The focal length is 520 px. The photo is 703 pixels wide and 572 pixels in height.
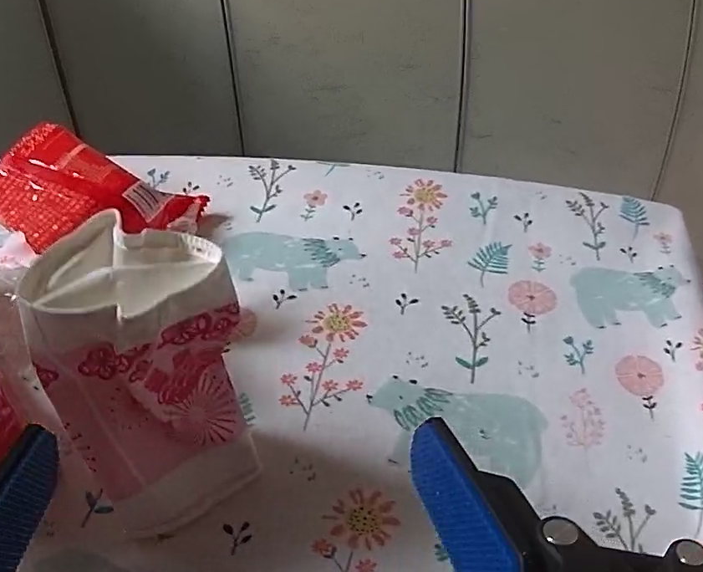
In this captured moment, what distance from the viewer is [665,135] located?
766mm

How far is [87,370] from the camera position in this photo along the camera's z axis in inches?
4.40

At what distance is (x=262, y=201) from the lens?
0.871ft

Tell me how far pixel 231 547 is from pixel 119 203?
0.514 ft

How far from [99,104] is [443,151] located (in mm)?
684

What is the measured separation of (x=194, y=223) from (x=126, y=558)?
0.167 meters

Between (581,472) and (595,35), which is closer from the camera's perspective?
(581,472)

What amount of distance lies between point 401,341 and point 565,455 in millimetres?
78

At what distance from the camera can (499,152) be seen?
2.840 ft

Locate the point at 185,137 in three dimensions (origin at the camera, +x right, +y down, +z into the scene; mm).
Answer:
(-316, -294, 945)

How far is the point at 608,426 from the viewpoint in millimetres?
173

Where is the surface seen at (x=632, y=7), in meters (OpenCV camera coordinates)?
(0.471, -0.425, 0.642)

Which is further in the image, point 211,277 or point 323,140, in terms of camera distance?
point 323,140

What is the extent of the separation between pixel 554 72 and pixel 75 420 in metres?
0.845

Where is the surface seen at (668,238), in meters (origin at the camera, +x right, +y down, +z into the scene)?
(0.175, -0.025, 0.242)

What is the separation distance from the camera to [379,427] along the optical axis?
0.174m

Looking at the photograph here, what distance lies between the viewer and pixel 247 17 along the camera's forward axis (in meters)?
0.769

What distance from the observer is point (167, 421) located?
0.428 feet

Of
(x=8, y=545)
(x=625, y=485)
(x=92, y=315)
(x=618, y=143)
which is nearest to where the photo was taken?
(x=8, y=545)

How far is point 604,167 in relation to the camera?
32.95 inches

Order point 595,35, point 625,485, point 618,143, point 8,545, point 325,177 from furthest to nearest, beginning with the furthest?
point 618,143 > point 595,35 > point 325,177 > point 625,485 > point 8,545

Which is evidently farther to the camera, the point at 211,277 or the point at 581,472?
the point at 581,472

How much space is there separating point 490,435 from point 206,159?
215mm
